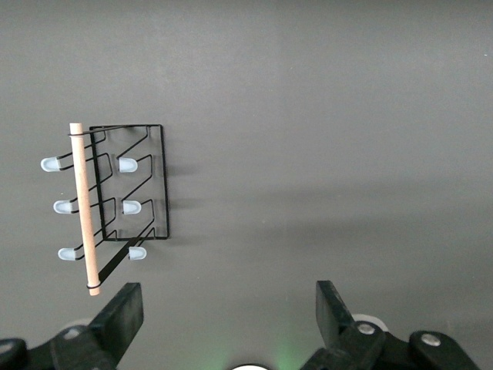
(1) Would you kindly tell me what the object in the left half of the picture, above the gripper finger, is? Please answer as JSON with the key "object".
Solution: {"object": "black wire rack with a wooden bar"}
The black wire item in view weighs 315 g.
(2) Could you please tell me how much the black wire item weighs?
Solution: The black wire item weighs 315 g.
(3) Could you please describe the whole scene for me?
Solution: A black wire rack with a light wooden bar and white-tipped prongs rests on a plain grey surface, towards the left of the view. The dark fingers of a gripper reach in from the bottom corners. The rest of the surface is mostly empty, with some soft shadows.
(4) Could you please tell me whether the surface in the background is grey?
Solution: Yes, the surface in the background is grey.
(5) I want to know the distance between the gripper fingertips and the holder near (x=163, y=186).
Solution: 450 millimeters
